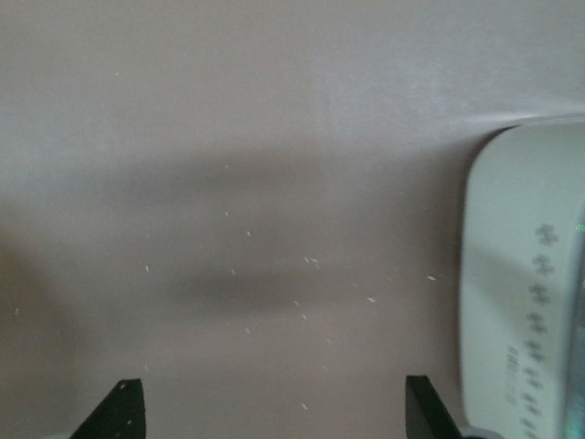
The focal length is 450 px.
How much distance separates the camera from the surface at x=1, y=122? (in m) ~0.348 m
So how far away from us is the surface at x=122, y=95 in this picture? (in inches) ~13.1 in
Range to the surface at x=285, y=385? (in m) ~0.361 m
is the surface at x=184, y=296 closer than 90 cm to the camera Yes
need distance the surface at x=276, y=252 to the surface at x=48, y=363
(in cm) ~22.1 cm
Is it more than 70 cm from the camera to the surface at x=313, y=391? No
